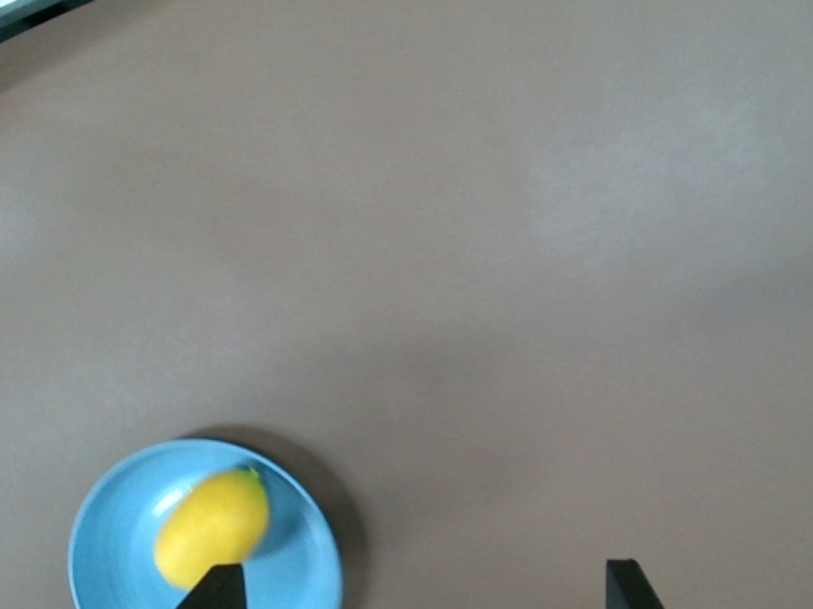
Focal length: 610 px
Q: Suppose the right side of the image were blacked out. Would the lemon be hidden?
A: no
Q: Which direction in the picture, right or left, would the lemon travel if it were pushed directly toward the gripper?
A: right
